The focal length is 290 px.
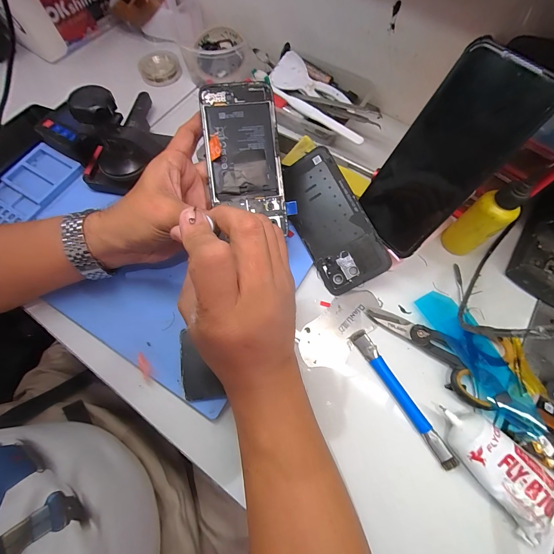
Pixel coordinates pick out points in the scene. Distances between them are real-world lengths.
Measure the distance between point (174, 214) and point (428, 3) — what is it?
0.340m

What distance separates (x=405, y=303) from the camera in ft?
1.044

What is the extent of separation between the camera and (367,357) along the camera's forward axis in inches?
11.52

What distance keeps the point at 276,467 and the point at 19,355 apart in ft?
2.892

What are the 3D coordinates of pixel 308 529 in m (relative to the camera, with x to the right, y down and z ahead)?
(0.021, 0.167, 0.194)

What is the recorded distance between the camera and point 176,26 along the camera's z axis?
0.445 meters

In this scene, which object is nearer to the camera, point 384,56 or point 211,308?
point 211,308

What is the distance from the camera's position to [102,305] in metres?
0.315

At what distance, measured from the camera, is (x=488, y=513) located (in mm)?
246

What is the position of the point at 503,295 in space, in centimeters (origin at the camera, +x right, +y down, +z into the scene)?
(24.7, 2.0, 32.0)

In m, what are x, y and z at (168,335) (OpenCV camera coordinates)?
(-0.111, 0.060, 0.300)

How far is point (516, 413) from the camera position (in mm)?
273

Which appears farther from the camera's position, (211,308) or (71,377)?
(71,377)

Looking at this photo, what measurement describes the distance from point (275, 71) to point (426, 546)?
549 millimetres

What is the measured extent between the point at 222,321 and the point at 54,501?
0.261 m

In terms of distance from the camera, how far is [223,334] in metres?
0.165

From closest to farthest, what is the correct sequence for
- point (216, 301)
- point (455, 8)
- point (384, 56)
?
1. point (216, 301)
2. point (455, 8)
3. point (384, 56)

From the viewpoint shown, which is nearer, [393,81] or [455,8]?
[455,8]

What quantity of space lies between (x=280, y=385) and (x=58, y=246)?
231 mm

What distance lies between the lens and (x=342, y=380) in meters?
0.292

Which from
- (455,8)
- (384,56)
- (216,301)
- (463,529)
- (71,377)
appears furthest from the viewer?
(71,377)

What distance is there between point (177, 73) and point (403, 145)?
1.233 feet

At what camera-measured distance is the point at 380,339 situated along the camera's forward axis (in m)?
0.302
